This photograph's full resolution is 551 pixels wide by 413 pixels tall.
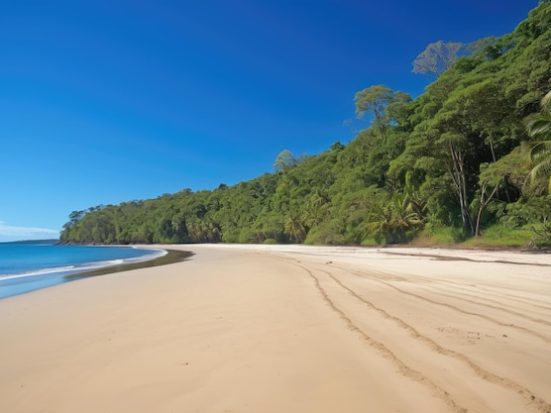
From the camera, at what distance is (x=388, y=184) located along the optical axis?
37949 millimetres

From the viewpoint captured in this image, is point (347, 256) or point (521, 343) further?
point (347, 256)

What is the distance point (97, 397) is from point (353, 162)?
5136cm

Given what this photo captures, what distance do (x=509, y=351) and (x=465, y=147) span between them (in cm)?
2533

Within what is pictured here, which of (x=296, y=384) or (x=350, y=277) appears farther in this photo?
(x=350, y=277)

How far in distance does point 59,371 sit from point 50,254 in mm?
61581

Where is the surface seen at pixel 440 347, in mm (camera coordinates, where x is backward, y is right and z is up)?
(-3406, 1746, -1491)

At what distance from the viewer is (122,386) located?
3.01 meters

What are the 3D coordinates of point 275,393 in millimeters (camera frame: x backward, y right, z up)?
(-2684, 3, -1578)

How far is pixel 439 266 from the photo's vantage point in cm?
1112

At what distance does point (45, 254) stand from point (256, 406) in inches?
2539

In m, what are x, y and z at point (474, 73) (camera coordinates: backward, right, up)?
(-23.64, 14.56, 9.73)

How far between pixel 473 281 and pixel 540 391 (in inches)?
233

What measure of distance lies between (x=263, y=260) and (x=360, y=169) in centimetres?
2768

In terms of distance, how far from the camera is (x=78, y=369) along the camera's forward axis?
355 centimetres

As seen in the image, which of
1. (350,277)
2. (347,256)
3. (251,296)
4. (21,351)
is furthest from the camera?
(347,256)

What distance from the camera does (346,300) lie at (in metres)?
6.19

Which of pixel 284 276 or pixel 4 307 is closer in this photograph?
pixel 4 307

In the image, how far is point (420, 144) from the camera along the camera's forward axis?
988 inches

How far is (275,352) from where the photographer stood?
12.0 ft

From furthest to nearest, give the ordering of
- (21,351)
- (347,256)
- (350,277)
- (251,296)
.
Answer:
1. (347,256)
2. (350,277)
3. (251,296)
4. (21,351)

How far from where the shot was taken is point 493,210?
23.6m

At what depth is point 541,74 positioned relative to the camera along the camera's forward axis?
679 inches
